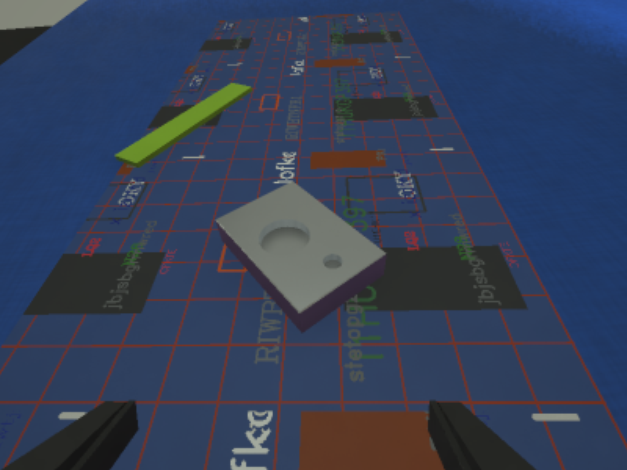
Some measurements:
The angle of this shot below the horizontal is 45 deg.
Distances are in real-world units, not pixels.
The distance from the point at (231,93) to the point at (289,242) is 7 in.
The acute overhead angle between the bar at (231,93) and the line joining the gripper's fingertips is 61 deg.
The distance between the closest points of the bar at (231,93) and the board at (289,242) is 4 in.
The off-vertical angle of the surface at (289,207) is 90 deg.
